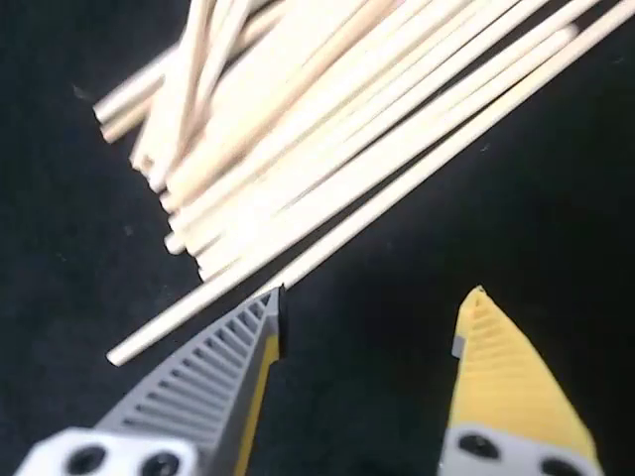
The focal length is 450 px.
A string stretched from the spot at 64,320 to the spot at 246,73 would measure 112 mm.
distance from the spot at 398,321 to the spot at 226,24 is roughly 118 mm
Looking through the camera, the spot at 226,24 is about 153 mm away.
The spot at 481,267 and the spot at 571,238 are 32 mm apart.
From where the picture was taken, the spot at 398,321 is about 160 mm away.
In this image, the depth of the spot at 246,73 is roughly 156 mm.
